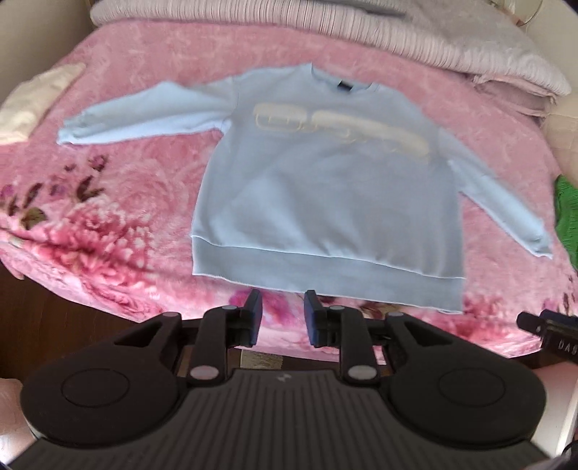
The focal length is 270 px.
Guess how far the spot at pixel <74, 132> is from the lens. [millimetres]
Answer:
415
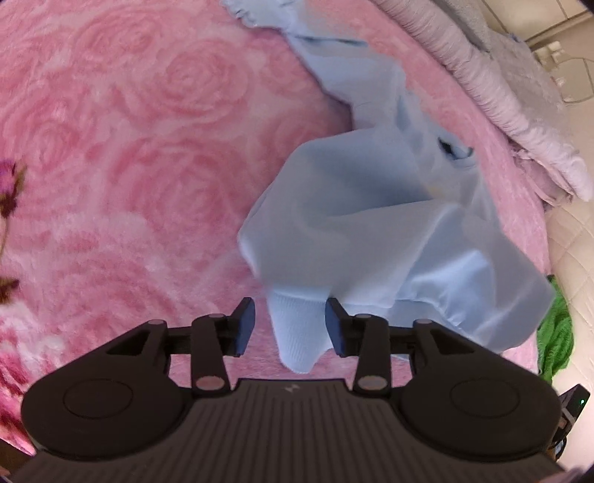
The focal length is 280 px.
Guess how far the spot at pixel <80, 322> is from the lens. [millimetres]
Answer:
129
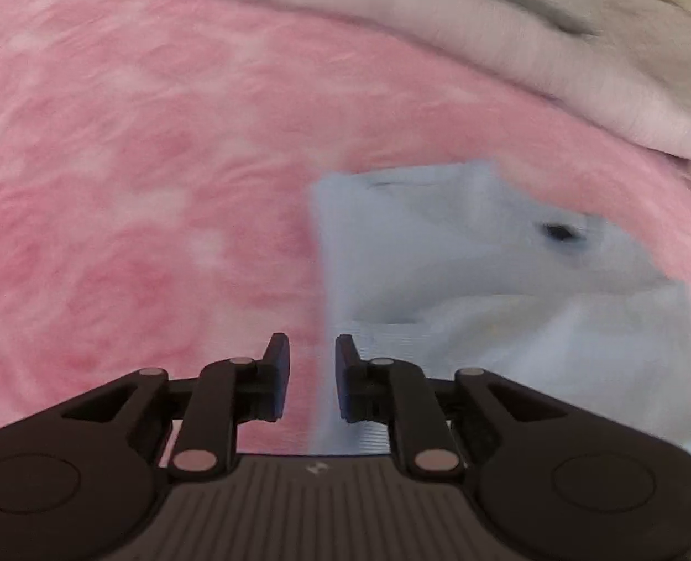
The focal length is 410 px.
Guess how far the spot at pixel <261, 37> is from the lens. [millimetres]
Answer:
415
